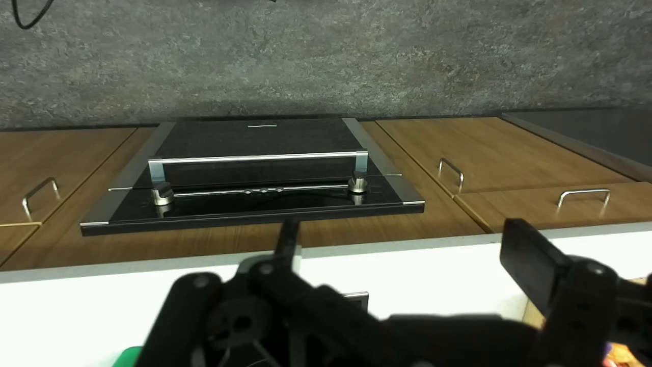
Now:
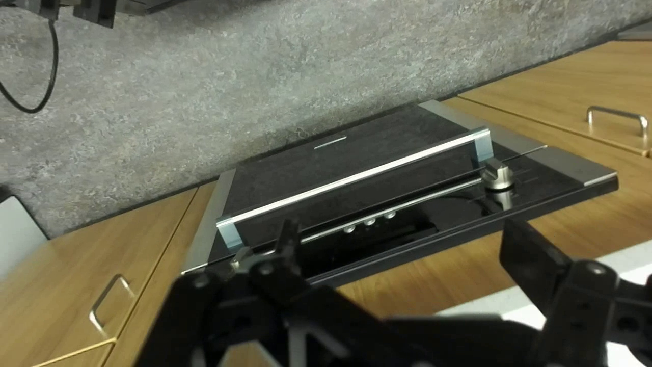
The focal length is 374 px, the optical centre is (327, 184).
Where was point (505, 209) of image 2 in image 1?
[352, 205]
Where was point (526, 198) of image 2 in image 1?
[368, 202]
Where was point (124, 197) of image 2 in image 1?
[62, 116]
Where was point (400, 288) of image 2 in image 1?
[266, 235]
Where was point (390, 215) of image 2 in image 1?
[280, 190]
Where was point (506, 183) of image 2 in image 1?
[360, 190]
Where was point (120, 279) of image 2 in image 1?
[52, 182]
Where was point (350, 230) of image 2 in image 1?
[248, 192]
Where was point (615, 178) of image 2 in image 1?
[423, 205]
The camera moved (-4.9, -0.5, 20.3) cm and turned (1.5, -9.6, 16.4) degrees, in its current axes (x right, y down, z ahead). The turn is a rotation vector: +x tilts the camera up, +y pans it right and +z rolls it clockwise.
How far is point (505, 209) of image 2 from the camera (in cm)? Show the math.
Same point in image 1: (352, 205)
Lens distortion: small
Corrected for the turn = (352, 205) rotated by (-1.5, 9.6, -16.4) degrees = (422, 198)
Disparity in x = 422 - 505 = -83 px
Pixels from centre = 422 - 327 = 95 px
Depth = (focal length · move right - pixels from centre · move ahead) / disparity = (374 · (-4.9) - 95 · 20.3) / (-83) = (-1832.6 - 1928.5) / (-83) = -3761.1 / (-83) = 45.3 cm
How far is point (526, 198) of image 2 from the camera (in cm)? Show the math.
Same point in image 1: (368, 202)
Lens distortion: small
Corrected for the turn = (368, 202) rotated by (-1.5, 9.6, -16.4) degrees = (437, 191)
Disparity in x = 437 - 526 = -89 px
Pixels from centre = 437 - 327 = 110 px
Depth = (focal length · move right - pixels from centre · move ahead) / disparity = (374 · (-4.9) - 110 · 20.3) / (-89) = (-1832.6 - 2233) / (-89) = -4065.6 / (-89) = 45.7 cm
